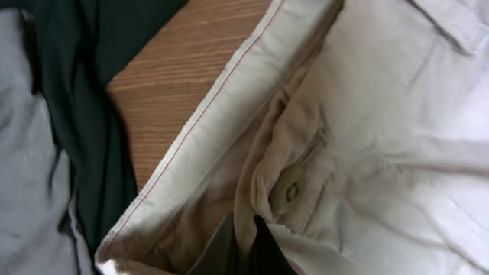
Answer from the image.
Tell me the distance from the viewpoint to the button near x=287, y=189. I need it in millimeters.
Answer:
about 180 mm
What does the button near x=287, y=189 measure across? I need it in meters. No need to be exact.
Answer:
about 0.02 m
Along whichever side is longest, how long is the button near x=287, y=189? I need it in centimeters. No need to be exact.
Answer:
about 4 cm
